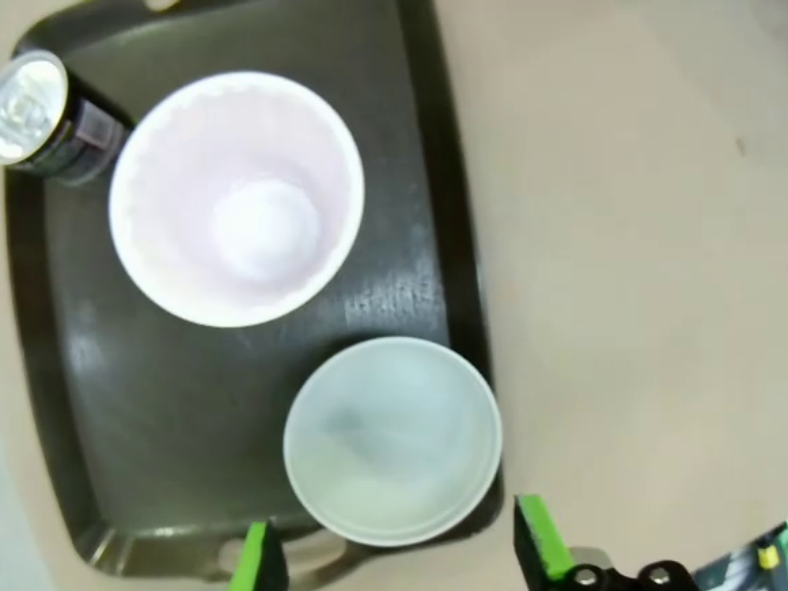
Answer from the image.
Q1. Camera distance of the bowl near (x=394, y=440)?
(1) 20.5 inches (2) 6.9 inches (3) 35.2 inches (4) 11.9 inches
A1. (4) 11.9 inches

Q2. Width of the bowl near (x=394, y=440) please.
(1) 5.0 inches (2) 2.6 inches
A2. (1) 5.0 inches

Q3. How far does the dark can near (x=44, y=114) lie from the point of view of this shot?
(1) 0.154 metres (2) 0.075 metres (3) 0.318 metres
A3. (1) 0.154 metres

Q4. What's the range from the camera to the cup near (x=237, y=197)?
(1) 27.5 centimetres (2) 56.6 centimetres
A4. (1) 27.5 centimetres

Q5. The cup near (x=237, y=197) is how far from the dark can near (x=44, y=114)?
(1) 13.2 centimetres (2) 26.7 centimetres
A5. (1) 13.2 centimetres

